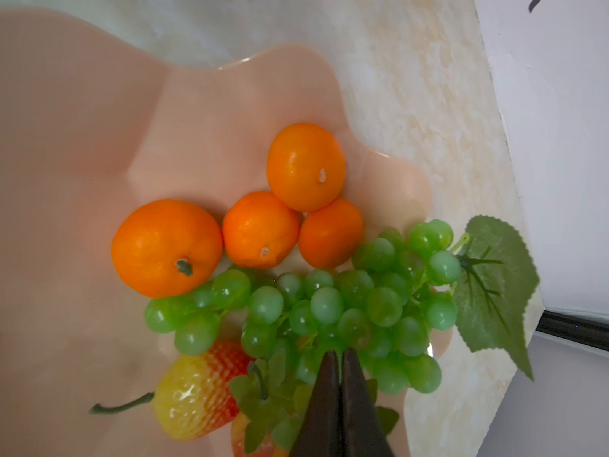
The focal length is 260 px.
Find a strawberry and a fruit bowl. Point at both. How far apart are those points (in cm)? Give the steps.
Strawberry: at (198, 391), depth ≈ 12.0 cm
Fruit bowl: at (84, 119), depth ≈ 9.4 cm
Gap across the image ≈ 11.3 cm
Depth gap = 12.0 − 9.4 = 2.6 cm
Total distance = √(gap across the image² + depth gap²) = √(11.3² + 2.6²) = 11.6 cm
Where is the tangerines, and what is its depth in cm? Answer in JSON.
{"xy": [166, 246], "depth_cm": 11.1}
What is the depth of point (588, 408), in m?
0.38
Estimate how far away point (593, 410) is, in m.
0.37
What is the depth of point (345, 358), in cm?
9.4
